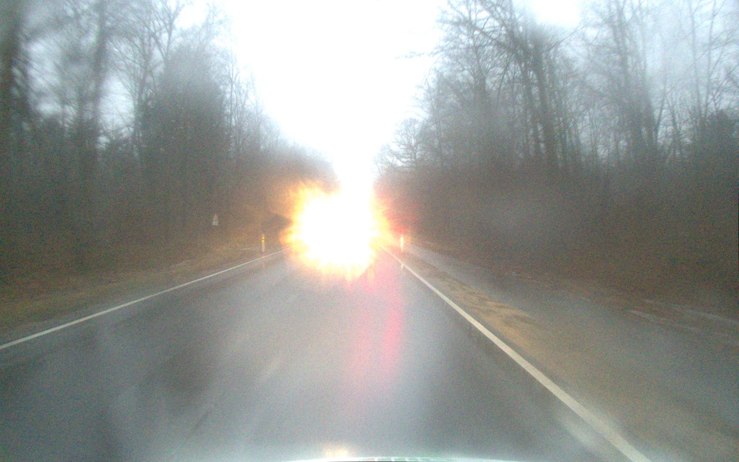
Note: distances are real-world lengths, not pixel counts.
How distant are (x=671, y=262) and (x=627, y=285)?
159cm

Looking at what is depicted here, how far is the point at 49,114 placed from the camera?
19.6 m

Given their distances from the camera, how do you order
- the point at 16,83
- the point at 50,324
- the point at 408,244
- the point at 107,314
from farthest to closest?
the point at 408,244, the point at 16,83, the point at 107,314, the point at 50,324

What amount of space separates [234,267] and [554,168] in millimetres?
15843

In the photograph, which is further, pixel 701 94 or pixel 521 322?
pixel 701 94

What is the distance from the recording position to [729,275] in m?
14.3

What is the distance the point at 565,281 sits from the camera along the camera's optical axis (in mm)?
19566

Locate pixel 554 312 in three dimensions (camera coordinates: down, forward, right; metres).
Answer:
(1.61, 12.33, 3.55)

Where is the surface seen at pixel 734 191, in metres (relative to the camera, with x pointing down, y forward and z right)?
(-0.80, 14.38, 8.29)

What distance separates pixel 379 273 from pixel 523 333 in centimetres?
2053

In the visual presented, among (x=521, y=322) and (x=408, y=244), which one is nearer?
(x=521, y=322)

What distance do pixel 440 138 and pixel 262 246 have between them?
1430 centimetres

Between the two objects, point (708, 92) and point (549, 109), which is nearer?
point (708, 92)

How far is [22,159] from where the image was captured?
21.5m

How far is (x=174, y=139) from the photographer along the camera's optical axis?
5348 cm

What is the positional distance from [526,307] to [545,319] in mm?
1372

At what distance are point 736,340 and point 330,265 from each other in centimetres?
2177

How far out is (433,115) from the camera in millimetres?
42806

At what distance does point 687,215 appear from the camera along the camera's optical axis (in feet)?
57.0

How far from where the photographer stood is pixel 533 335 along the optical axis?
9414 millimetres

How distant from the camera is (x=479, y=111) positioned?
4323 centimetres

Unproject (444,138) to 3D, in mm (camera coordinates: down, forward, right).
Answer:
(-5829, 42832, 4757)

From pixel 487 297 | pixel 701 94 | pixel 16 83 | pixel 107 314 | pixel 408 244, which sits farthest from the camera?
pixel 408 244
